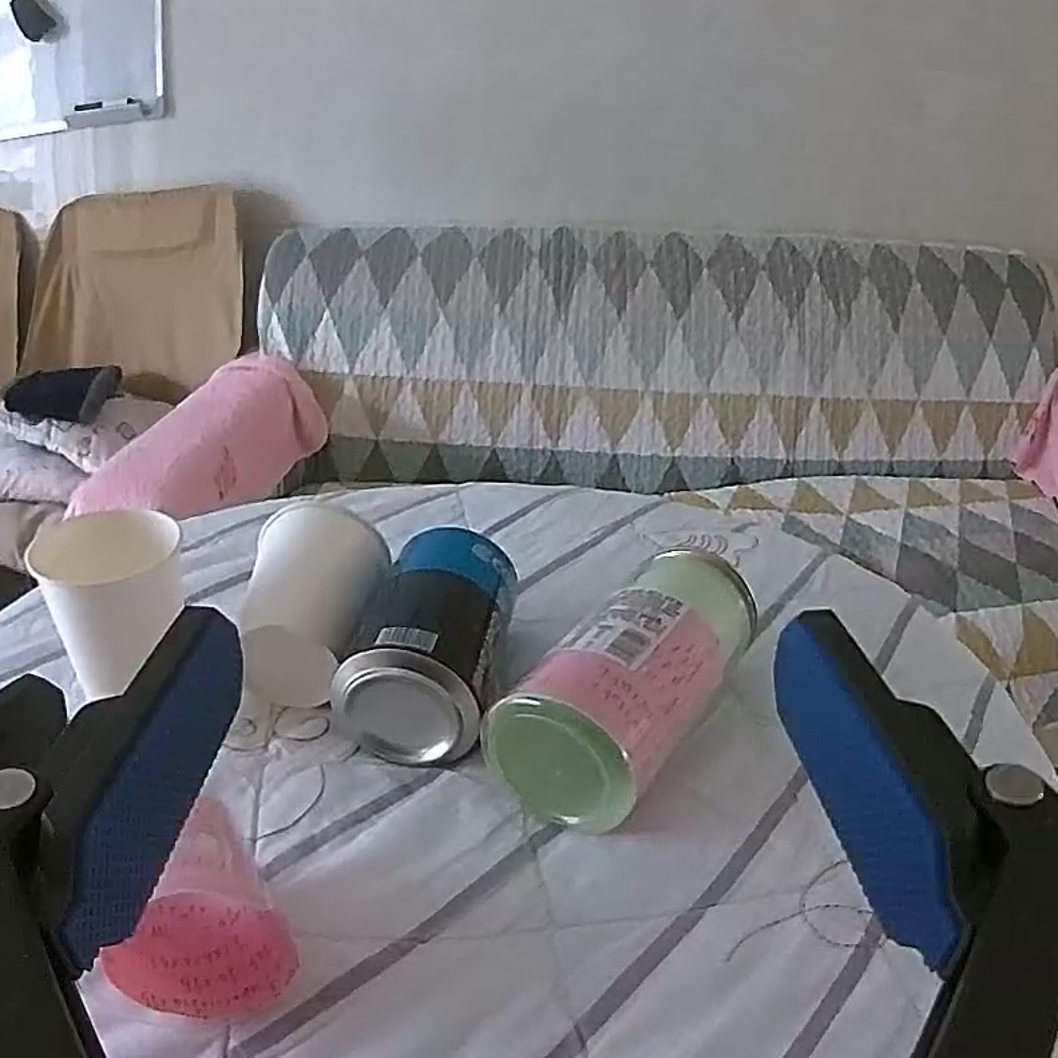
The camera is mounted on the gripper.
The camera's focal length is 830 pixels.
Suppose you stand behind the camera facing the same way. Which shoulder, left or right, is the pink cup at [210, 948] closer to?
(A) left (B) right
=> A
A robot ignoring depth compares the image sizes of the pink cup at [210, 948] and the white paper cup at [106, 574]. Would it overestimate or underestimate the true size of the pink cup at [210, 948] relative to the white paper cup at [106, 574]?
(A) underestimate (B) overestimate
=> B
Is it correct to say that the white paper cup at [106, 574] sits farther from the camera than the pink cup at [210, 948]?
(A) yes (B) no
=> A
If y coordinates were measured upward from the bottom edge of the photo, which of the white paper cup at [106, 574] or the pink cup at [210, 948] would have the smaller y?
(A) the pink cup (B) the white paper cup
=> A
